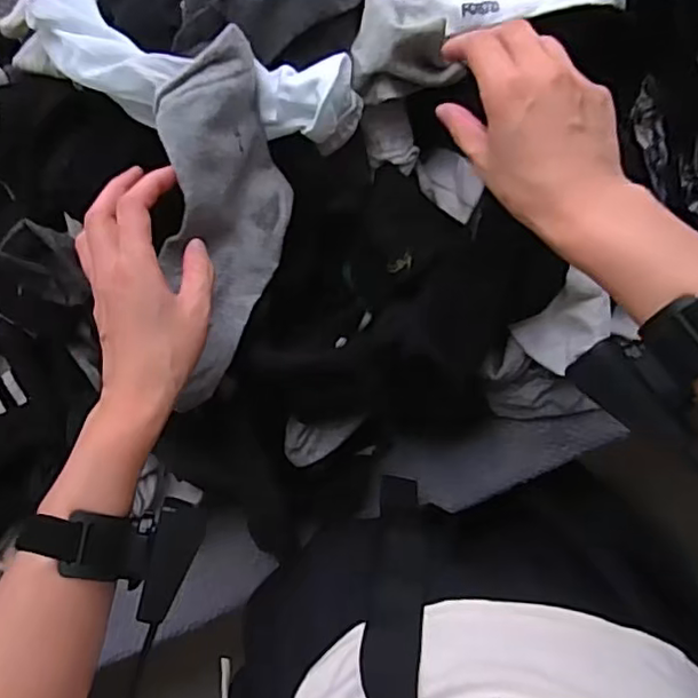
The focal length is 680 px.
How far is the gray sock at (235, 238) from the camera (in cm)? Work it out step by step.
Endpoints: (218, 35), (223, 378)
Actual size ≈ 23.7 cm
Size in the image = √((223 − 218)² + (378 − 35)²) = 343 px
Depth = focal length × actual size / size in the image = 680 × 23.7 / 343 = 47.0 cm
